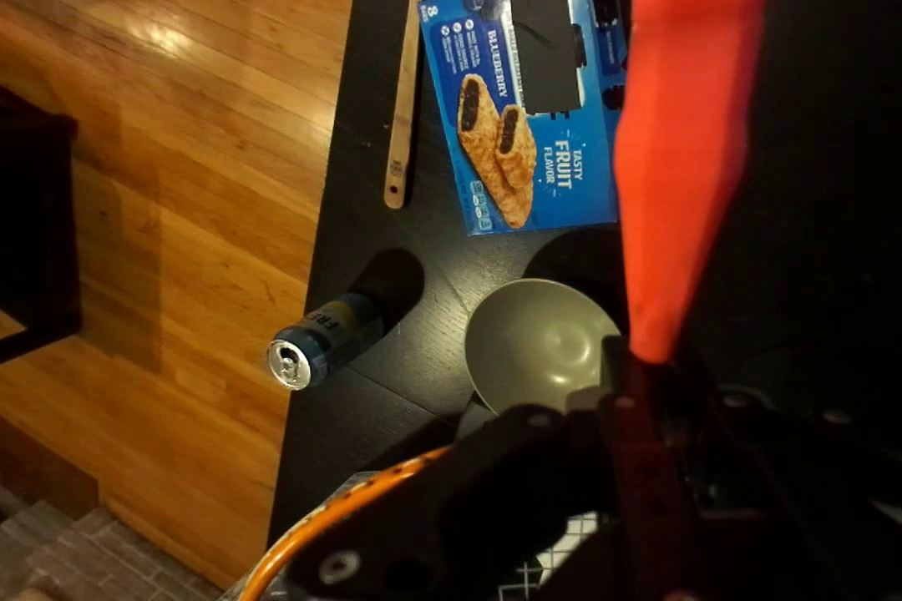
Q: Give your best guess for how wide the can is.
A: 6.2 cm.
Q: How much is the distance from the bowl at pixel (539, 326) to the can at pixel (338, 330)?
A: 20.6 cm.
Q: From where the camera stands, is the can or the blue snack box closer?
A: The blue snack box.
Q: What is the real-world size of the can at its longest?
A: 12.5 cm.
